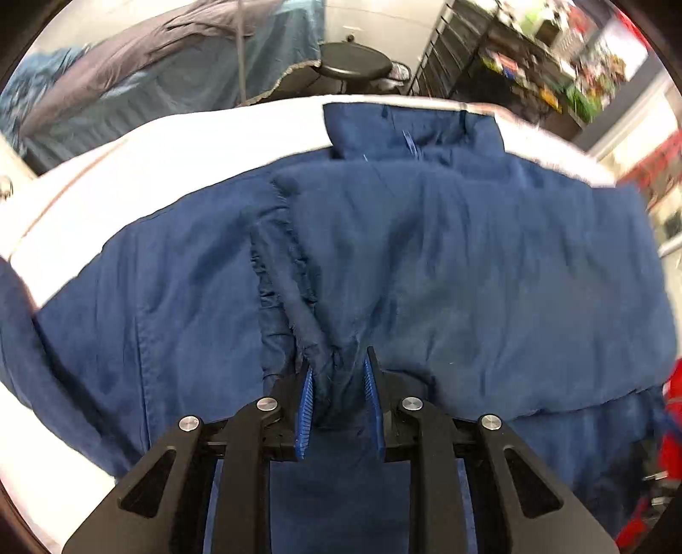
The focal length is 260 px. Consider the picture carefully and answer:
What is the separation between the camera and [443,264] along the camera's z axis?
13.5cm

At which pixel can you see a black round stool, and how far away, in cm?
(354,65), 69.1 cm

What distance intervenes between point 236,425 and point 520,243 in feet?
0.585

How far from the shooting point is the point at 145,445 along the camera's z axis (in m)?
0.127

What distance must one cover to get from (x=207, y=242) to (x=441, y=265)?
0.533ft

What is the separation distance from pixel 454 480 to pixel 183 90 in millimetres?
984

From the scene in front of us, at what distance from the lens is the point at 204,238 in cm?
17.8

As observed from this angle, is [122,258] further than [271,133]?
No

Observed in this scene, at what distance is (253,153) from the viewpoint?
9.04 inches

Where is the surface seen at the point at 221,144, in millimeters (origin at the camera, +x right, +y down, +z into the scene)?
(-129, -153, 232)

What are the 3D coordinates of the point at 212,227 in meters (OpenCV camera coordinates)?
(-0.098, -0.044, 0.179)

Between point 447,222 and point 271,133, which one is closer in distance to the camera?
point 447,222

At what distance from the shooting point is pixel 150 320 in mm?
158

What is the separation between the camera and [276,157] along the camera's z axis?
9.00 inches

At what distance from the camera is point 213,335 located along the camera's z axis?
0.160 m

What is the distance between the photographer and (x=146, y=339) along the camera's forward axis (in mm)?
154

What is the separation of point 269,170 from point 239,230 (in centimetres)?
6.1

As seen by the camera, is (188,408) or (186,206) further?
(186,206)
